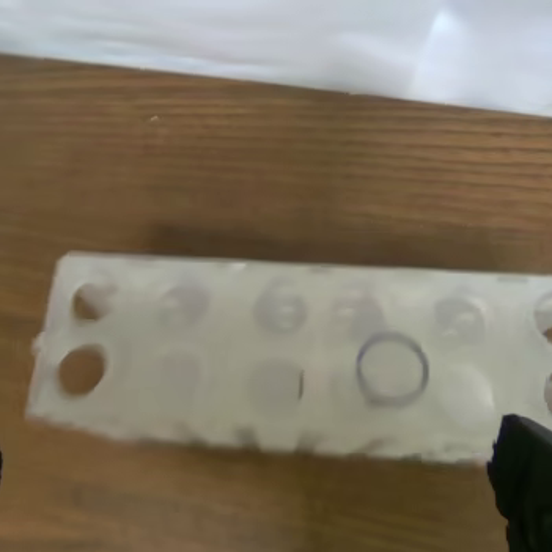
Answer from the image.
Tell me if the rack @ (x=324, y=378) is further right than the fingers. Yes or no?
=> yes
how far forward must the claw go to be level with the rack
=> 55 millimetres
